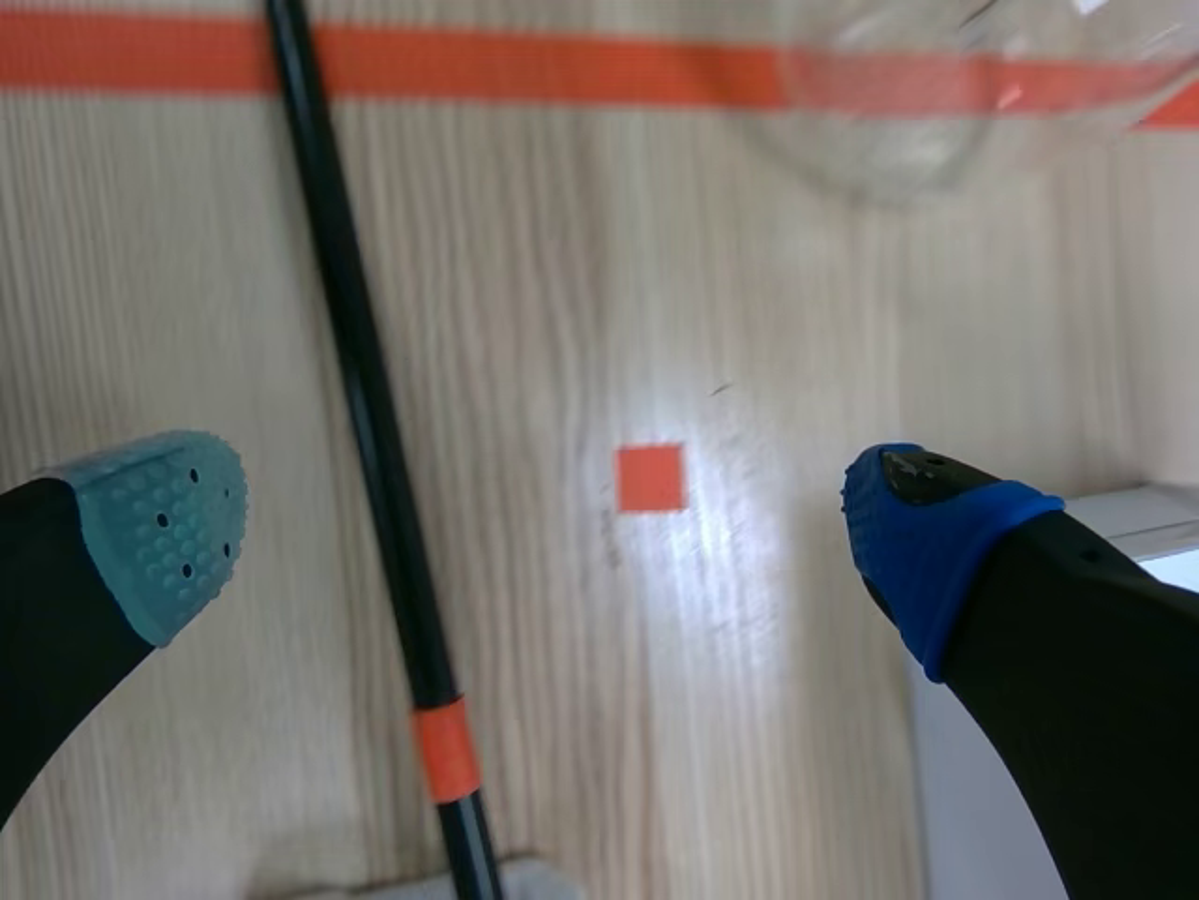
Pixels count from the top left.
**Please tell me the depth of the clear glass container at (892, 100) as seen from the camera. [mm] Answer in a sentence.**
From the lens, the clear glass container at (892, 100) is about 228 mm away.

